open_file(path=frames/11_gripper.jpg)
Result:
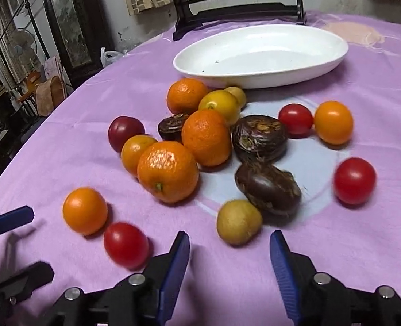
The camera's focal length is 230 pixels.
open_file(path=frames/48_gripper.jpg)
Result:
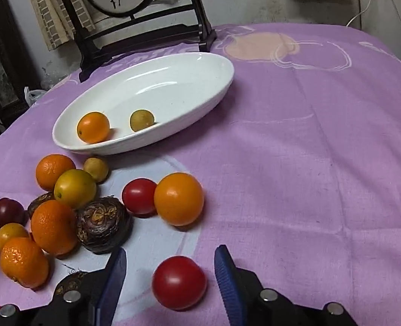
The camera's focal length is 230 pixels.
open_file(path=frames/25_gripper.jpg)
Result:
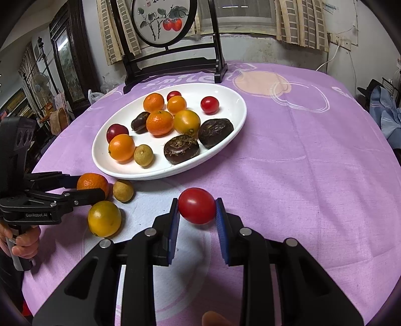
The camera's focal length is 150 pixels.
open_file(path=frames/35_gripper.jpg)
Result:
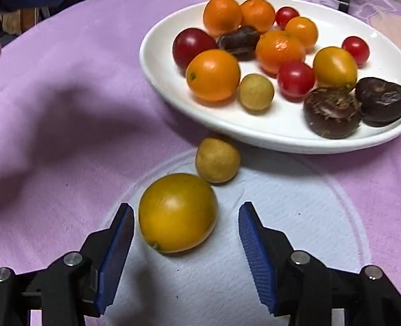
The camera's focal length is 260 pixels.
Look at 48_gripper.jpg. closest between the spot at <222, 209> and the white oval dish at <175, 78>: the spot at <222, 209>
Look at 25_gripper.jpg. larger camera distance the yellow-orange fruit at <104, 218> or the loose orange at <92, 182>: the loose orange
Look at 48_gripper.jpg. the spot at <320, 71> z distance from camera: 294 millimeters
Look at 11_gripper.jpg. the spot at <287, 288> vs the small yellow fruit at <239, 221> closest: the spot at <287, 288>
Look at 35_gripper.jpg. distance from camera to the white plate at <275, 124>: 171 millimeters
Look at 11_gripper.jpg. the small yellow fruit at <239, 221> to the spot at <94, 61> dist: 1731 millimeters
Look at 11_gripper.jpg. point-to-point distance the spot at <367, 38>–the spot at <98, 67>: 1622 millimeters
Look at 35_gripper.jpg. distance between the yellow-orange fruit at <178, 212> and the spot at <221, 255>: 37 millimeters
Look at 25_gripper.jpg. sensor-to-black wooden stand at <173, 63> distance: 434 millimeters
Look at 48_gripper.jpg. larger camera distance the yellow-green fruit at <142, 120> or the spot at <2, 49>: the spot at <2, 49>
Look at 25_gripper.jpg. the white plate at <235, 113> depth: 220 millimeters
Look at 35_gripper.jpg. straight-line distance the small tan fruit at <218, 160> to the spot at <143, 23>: 257 millimeters
